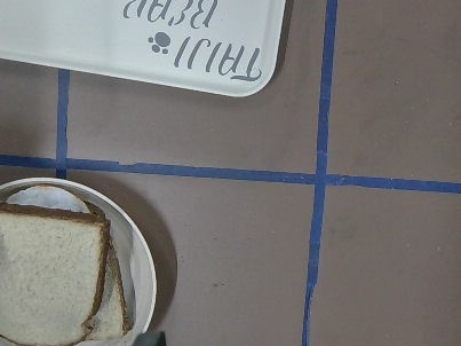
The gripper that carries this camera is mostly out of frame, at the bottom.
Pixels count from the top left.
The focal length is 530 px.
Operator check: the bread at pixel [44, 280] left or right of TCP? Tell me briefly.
Going by the photo, left.

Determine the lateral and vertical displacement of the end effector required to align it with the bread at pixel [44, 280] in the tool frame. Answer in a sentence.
The gripper should go 0.229 m left and 0.093 m down.

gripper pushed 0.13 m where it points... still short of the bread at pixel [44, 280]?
Yes.

